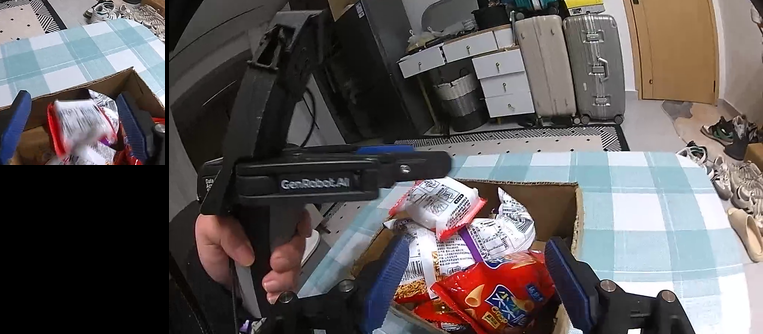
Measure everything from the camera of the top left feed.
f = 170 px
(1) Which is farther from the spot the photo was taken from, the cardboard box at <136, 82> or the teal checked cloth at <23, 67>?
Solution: The teal checked cloth
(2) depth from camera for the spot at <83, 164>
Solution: 17.0 cm
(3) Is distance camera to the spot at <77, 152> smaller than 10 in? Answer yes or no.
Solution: Yes
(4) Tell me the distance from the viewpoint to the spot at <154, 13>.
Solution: 144.1 cm
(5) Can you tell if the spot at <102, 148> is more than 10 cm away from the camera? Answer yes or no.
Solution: Yes
